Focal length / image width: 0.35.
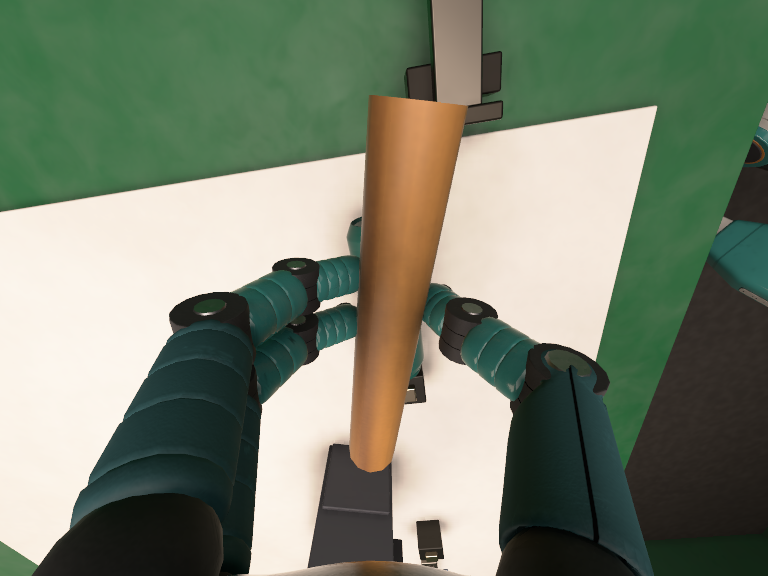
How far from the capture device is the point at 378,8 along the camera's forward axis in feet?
0.75

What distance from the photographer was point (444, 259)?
0.32 metres

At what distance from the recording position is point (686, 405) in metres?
1.48

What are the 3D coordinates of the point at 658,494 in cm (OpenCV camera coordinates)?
(174.1, 130.9, 184.5)

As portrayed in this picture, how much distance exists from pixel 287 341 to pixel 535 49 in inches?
11.79

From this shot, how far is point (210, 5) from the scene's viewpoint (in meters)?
0.23

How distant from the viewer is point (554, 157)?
269 millimetres

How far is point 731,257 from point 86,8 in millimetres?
903

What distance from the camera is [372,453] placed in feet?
0.51

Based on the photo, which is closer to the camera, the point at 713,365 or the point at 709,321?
the point at 709,321

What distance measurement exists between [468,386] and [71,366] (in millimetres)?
537

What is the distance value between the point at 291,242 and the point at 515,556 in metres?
0.30

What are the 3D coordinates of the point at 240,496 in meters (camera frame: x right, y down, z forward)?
(-0.029, 0.043, 0.060)

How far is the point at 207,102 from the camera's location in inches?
10.11

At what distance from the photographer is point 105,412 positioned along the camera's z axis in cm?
43.1

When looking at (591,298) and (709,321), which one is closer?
(591,298)

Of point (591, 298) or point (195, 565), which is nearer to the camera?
point (195, 565)

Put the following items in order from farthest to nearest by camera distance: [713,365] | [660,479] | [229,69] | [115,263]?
1. [660,479]
2. [713,365]
3. [115,263]
4. [229,69]

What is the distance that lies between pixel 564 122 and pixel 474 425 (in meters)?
0.40

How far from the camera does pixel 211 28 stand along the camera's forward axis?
23.3cm

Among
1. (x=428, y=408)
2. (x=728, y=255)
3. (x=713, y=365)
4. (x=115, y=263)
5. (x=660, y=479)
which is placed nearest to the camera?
(x=115, y=263)

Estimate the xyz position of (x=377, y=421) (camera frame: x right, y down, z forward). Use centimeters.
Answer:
(-0.3, 6.4, 14.0)

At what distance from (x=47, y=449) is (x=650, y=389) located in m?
0.93
